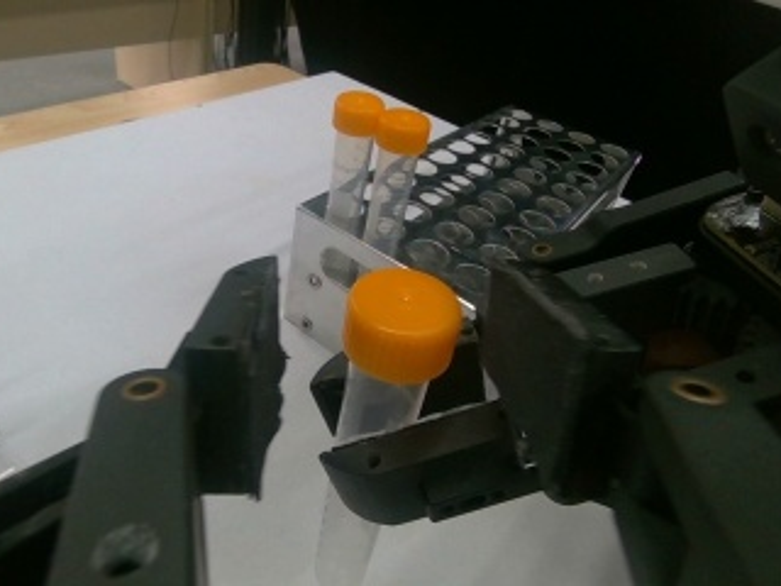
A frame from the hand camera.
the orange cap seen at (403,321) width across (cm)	2.1
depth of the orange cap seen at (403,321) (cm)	9.5
